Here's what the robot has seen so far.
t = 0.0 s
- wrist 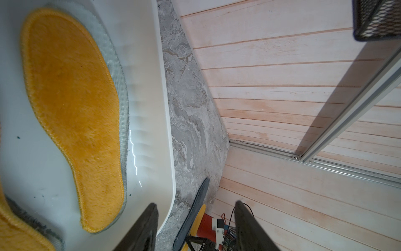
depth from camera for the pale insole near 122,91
about 0.187 meters
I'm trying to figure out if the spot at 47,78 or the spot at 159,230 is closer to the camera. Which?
the spot at 47,78
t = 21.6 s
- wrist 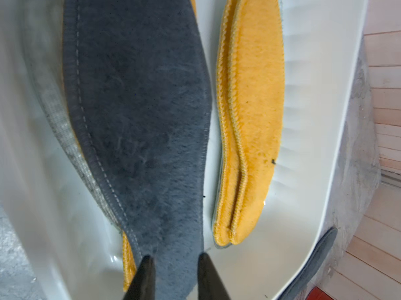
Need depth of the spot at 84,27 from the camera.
about 0.087 meters
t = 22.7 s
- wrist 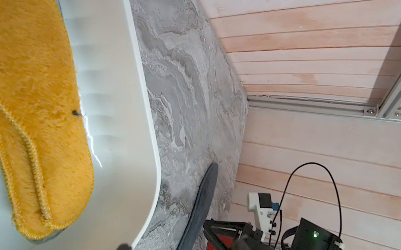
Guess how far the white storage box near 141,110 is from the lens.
about 0.235 meters
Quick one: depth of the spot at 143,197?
about 0.266 meters
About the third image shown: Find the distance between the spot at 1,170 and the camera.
about 0.187 meters
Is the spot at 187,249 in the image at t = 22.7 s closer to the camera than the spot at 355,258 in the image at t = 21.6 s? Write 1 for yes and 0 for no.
1
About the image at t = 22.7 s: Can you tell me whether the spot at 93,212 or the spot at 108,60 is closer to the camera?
the spot at 108,60
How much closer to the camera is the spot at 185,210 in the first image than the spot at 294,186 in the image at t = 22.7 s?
0.363 meters
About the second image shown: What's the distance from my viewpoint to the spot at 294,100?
about 0.237 meters
